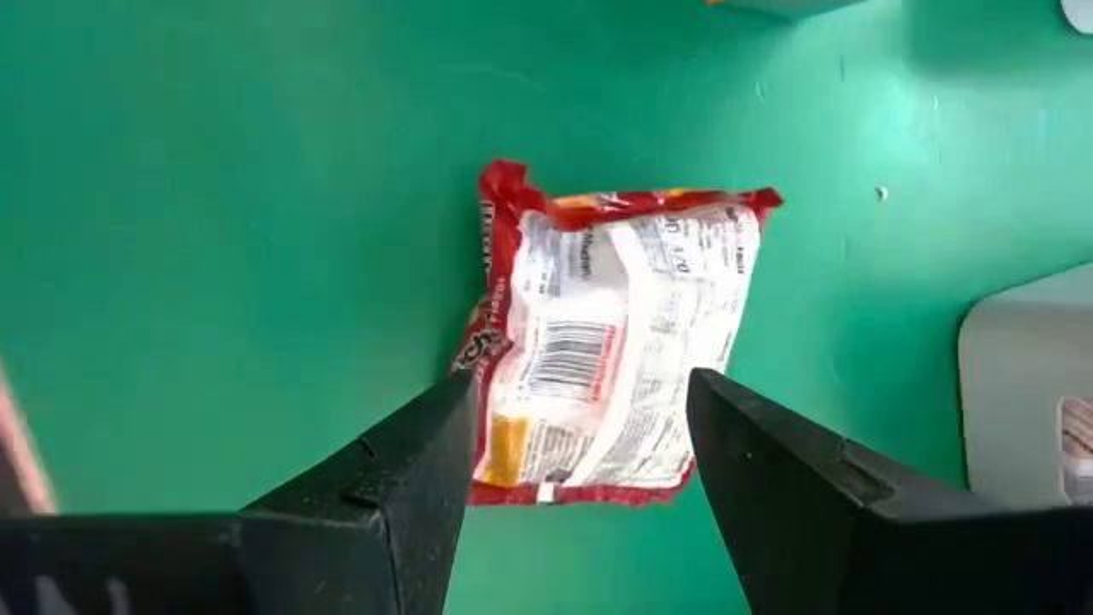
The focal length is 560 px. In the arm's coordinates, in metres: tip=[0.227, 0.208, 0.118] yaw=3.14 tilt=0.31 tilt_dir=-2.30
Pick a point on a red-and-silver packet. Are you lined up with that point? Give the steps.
Red-and-silver packet: at (608, 349)
Going straight down, the gripper lands at: (525, 328)
Error right in the picture: about 0.028 m
Error up in the picture: about -0.008 m
Picture right, in the arm's axes = (cos(yaw), sin(yaw)) = (cos(3.14), sin(3.14)) = (-1.000, 0.002)
Picture up, in the arm's axes = (-sin(yaw), cos(yaw)) = (-0.002, -1.000)
Move = error right * picture right + error up * picture up = 0.028 * (-1.000, 0.002) + (-0.008) * (-0.002, -1.000) = (-0.028, 0.008) m
Goal = tip + move = (0.227, 0.208) + (-0.028, 0.008) = (0.199, 0.216) m
Length of the move = sqrt((-0.028)^2 + 0.008^2) = 0.029 m
Lined up (within 0.02 m)? 0.029 >= 0.02, so no
